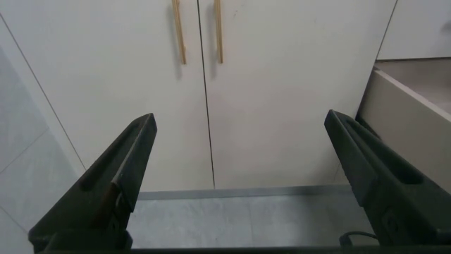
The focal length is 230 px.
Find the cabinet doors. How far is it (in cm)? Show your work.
Position in the image: (282, 92)
Edges: (208, 94), (362, 94)
Apparent size = 362 - 208 = 154 px
True size: about 39.3 cm
Distance = focal length * true size / apparent size = 230 * 39.3 / 154 = 58.7 cm
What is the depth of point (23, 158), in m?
0.56
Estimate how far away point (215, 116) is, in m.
0.61
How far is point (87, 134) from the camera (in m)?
0.65
